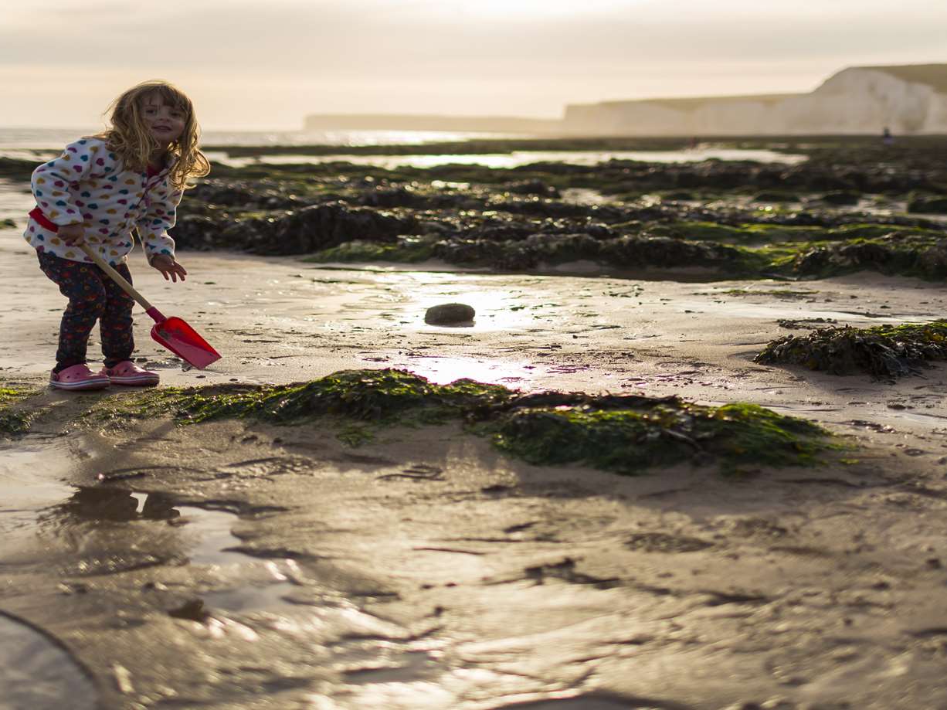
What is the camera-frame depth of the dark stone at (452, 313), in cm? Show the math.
Edges: (424, 314), (475, 313)
Physical size parallel to the image plane ≈ 29.5 cm
Size in pixels = sqrt((475 - 424)^2 + (314 - 313)^2) = 51 px
Focal length ≈ 1080 px
Depth = focal length * physical size / size in pixels = 1080 * 29.5 / 51 = 624.7 cm
